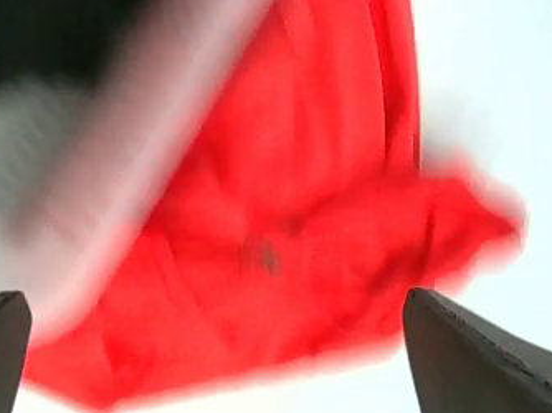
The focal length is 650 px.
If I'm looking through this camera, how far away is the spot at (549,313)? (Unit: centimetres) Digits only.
49.5
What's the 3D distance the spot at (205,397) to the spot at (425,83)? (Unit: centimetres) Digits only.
25.4
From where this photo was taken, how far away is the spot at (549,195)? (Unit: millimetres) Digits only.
492
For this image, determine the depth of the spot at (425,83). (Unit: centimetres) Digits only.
44.9
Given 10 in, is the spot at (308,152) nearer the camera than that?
no
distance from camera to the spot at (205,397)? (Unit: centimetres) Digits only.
39.1
